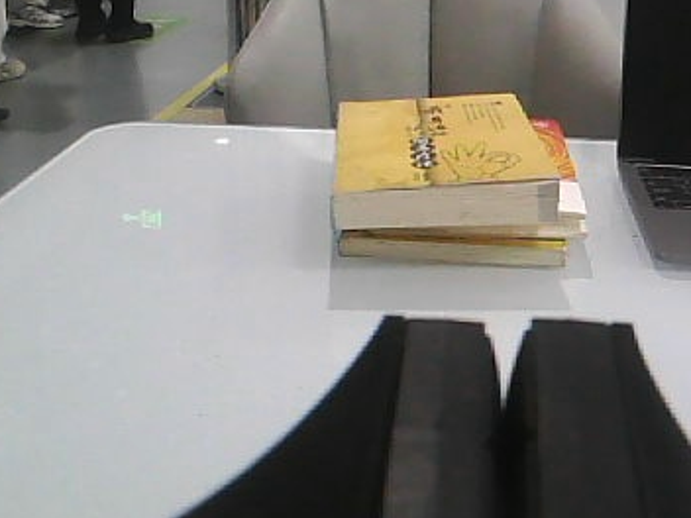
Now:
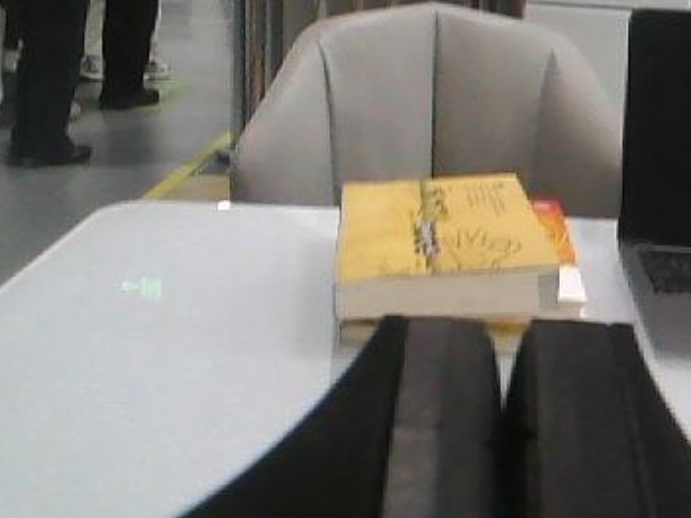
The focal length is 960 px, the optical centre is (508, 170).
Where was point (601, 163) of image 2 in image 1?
[601, 86]
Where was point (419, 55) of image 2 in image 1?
out of view
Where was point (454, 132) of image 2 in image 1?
[451, 54]
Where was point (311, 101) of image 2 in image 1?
[305, 24]
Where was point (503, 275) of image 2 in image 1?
[502, 186]
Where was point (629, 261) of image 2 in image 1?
[629, 179]
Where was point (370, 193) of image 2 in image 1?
[366, 110]
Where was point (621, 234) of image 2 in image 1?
[620, 153]
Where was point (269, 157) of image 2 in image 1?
[264, 80]
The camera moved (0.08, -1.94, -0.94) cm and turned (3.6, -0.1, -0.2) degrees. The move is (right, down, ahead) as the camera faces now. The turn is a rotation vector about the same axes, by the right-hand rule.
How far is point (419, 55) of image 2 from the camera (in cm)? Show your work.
Match in image 1: out of view, so can't triangulate
Depth by eye ≈ 124.7 cm
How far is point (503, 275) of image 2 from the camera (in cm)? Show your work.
Match in image 1: (502, 186)
Lens distortion: small
With the camera's turn undone = (502, 186) rotated by (-3.6, 0.1, 0.2) degrees = (503, 246)
Disparity in y = 246 - 275 = -29 px
Pixels from centre = 246 - 170 = 76 px
Depth = (focal length * move down - pixels from centre * move ahead) / disparity = (960 * (-1.94) - 76 * (-0.94)) / (-29) = (-1862.4 - (-71.44)) / (-29) = -1790.96 / (-29) = 61.8 cm
